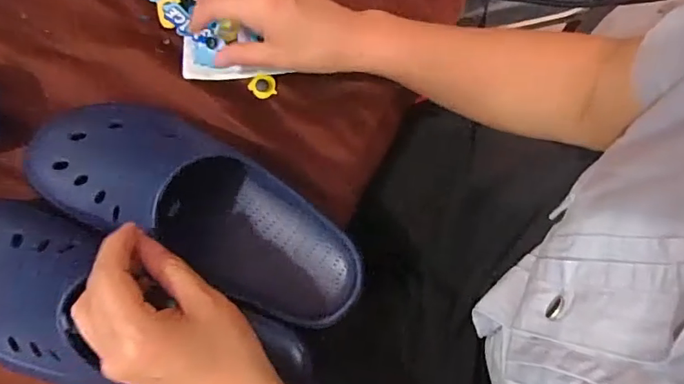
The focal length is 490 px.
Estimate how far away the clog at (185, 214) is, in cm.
39.3
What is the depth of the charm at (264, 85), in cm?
45.1
